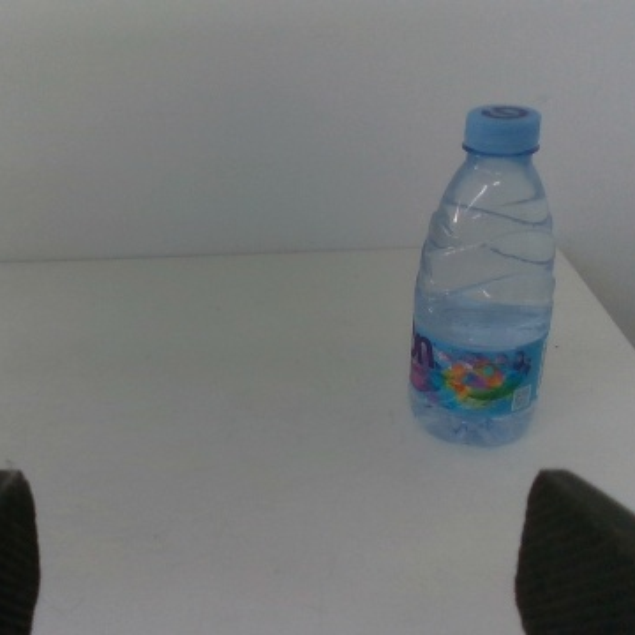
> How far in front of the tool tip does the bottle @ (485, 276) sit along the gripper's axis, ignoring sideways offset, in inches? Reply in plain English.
The forward distance from the fingertips along the gripper's pointing direction to the bottle @ (485, 276) is 9.7 inches.
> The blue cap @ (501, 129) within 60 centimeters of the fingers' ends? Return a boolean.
true
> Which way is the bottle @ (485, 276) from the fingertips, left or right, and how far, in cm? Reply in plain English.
Lining my fingers up with the bottle @ (485, 276) takes a sideways move of 10.5 centimeters to the right.
